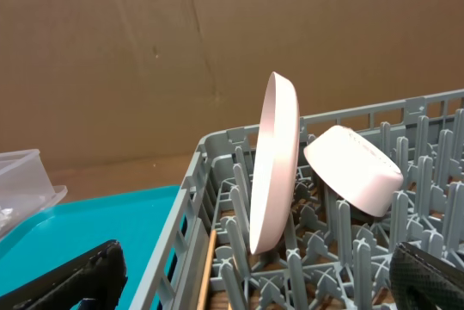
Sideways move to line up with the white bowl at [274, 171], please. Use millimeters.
right 13 millimeters
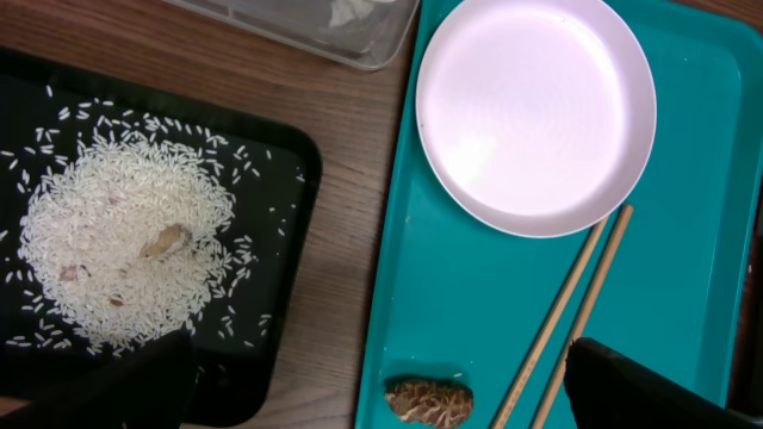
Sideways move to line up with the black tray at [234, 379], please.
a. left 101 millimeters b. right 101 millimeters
a. left 101 millimeters
